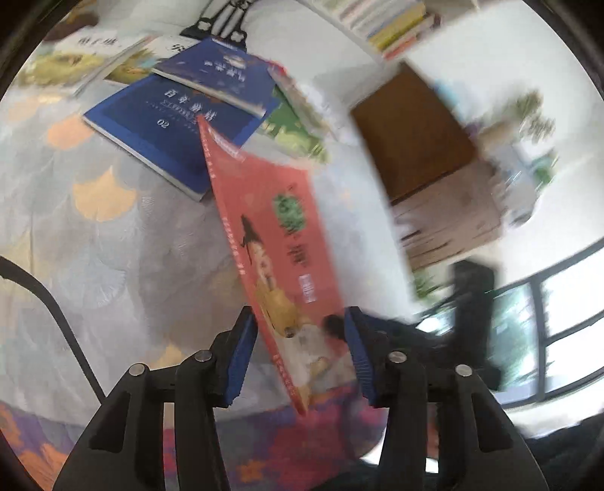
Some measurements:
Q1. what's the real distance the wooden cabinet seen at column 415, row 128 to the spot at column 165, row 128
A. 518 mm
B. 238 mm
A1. A. 518 mm

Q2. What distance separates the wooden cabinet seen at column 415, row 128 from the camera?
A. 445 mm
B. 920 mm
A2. A. 445 mm

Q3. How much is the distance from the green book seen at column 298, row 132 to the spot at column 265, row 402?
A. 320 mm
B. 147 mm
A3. A. 320 mm

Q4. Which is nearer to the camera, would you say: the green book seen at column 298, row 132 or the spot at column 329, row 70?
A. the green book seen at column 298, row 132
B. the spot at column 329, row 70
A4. A. the green book seen at column 298, row 132

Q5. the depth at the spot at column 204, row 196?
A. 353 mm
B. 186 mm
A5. B. 186 mm

